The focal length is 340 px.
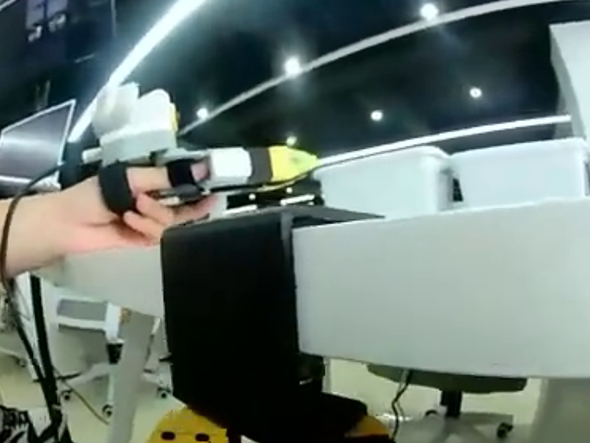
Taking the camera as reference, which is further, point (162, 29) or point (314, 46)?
point (314, 46)

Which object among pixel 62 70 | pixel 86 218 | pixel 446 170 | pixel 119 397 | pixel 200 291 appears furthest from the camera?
pixel 446 170

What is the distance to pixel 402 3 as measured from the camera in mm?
2528

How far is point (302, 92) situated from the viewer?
4235 mm

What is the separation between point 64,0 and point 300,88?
3.767 m

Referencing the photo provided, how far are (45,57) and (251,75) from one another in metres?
3.368

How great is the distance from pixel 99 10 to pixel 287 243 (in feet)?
3.108

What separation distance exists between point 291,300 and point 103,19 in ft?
3.077

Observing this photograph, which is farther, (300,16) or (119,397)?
(300,16)

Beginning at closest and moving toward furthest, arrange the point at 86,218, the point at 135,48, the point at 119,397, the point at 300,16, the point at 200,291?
the point at 200,291
the point at 86,218
the point at 119,397
the point at 135,48
the point at 300,16

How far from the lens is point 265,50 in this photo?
3314 mm

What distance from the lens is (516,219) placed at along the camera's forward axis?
0.129 feet

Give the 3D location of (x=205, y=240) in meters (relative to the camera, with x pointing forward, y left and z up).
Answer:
(0.077, 0.021, -0.004)

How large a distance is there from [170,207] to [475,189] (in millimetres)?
787

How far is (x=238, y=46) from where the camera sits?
3.230 metres

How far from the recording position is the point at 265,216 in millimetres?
66

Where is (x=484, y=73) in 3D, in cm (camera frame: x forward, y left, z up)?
(346.3, -241.5, 189.2)

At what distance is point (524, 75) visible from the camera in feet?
10.729

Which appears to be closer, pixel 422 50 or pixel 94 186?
pixel 94 186

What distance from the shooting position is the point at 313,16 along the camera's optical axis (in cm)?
280.3

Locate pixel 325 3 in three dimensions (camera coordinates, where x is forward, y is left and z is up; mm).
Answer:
(2627, -310, 2019)

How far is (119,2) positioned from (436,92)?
392.4cm

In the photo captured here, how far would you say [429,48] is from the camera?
3.213 m
